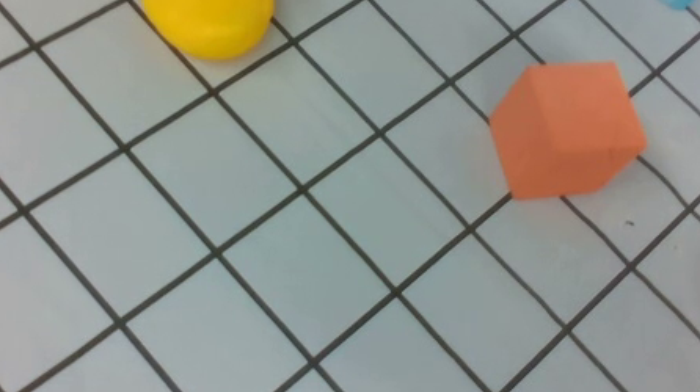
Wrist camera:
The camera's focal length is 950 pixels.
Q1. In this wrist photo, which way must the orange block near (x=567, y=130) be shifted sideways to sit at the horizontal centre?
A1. left

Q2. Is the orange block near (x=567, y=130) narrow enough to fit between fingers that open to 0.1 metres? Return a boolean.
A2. true

